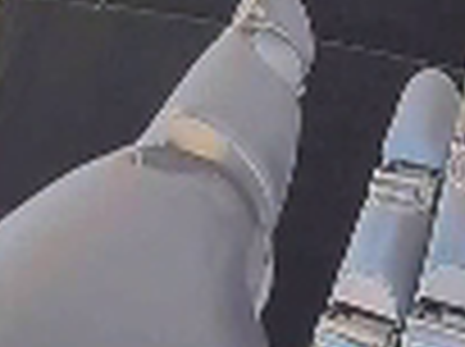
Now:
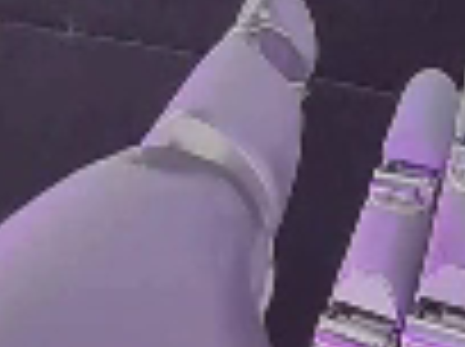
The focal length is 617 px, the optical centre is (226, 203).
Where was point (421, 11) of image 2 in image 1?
out of view
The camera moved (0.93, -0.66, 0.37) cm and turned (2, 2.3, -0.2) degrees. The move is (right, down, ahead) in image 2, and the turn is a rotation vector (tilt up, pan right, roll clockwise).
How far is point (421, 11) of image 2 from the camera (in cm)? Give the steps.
Same point in image 1: out of view, so can't triangulate
Depth ≈ 80.1 cm
